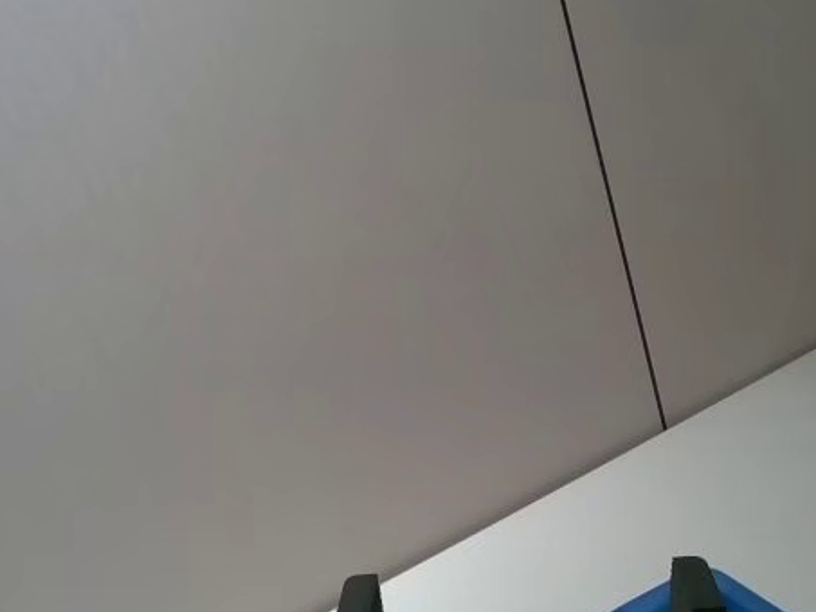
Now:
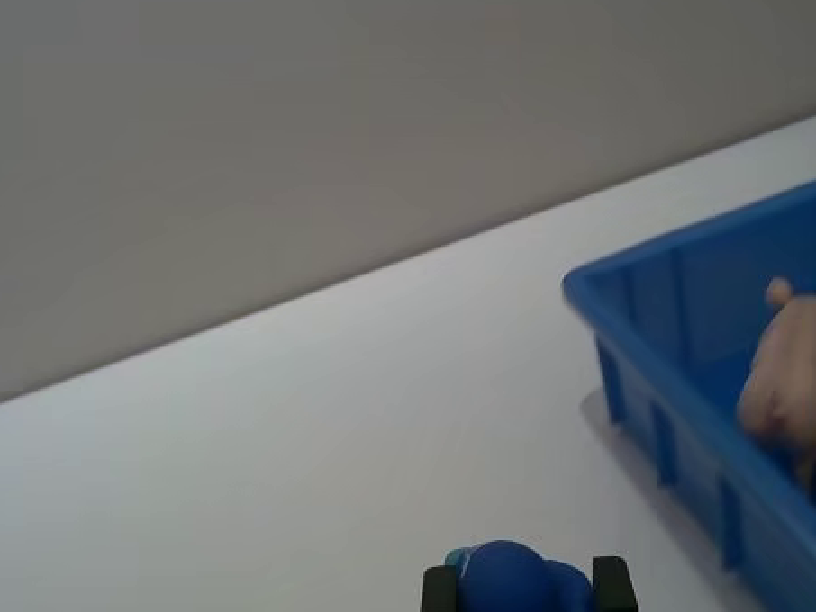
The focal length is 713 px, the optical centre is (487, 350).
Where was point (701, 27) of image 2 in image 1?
[532, 387]
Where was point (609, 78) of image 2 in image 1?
[456, 442]
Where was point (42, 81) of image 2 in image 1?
out of view
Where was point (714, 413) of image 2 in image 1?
out of view
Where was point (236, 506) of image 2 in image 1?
out of view
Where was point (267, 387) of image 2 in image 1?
out of view
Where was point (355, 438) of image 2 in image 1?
out of view
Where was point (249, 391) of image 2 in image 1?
out of view
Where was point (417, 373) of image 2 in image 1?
out of view
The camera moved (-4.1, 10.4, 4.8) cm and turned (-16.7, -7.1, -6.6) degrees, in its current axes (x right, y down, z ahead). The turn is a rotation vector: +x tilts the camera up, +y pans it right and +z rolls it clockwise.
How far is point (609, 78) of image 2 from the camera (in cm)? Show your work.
Match in image 1: (456, 442)
Lens distortion: small
Corrected for the turn = (456, 442) rotated by (16.7, 7.1, 6.6) degrees = (547, 234)
Shift in y = 234 − 78 = 156 px
Pixels from centre = 234 − 350 = -116 px
Depth = (focal length × move down − pixels from centre × move ahead) ÷ shift = (713 × 10.4 − (-116) × 4.8) ÷ 156 = (7415.2 − (-556.8)) ÷ 156 = 7972 ÷ 156 = 51.1 cm
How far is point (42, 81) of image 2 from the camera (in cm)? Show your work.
Match in image 1: out of view, so can't triangulate
Estimated depth ≈ 39.5 cm
